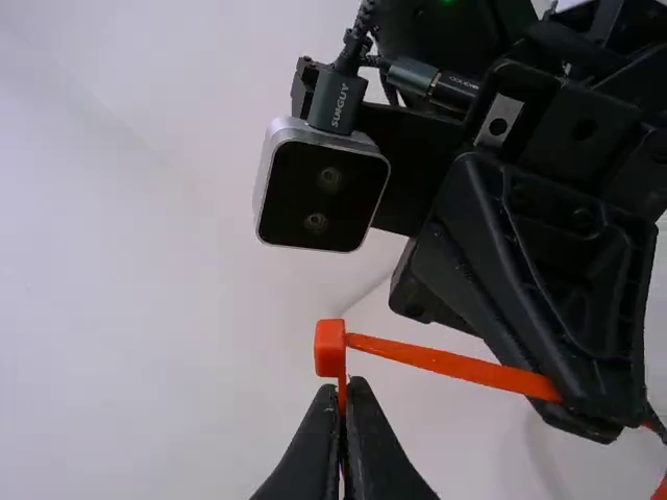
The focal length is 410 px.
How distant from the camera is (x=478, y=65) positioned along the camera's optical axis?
19.7cm

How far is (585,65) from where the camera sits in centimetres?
19.5

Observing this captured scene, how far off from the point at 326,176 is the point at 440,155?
0.048m

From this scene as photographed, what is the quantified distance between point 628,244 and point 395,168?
0.271 ft

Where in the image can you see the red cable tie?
(329, 349)

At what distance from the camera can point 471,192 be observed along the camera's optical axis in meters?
0.124

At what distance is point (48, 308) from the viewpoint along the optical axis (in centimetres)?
45.2

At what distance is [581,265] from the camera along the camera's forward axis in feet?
0.421

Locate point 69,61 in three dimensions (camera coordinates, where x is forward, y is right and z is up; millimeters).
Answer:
(766, -520, 366)

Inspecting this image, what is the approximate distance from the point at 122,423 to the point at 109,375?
0.188ft

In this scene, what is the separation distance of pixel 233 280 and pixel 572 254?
706 millimetres

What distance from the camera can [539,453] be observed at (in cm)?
45.9

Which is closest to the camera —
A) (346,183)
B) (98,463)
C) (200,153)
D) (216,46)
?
(346,183)

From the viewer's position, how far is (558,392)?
0.276ft

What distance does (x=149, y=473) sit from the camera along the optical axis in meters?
0.419

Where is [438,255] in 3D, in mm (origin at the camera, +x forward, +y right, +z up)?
(136, 32, -1)

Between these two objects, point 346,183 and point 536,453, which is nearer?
point 346,183

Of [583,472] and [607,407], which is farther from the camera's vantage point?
[583,472]
